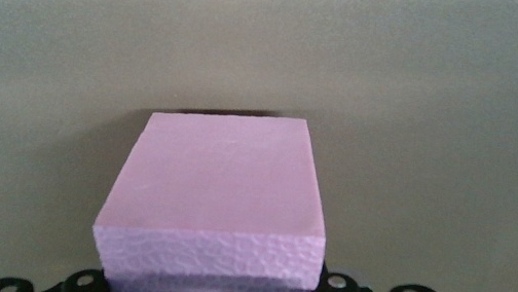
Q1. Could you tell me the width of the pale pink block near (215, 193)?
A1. 0.057 m

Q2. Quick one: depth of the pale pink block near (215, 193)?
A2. 0.108 m

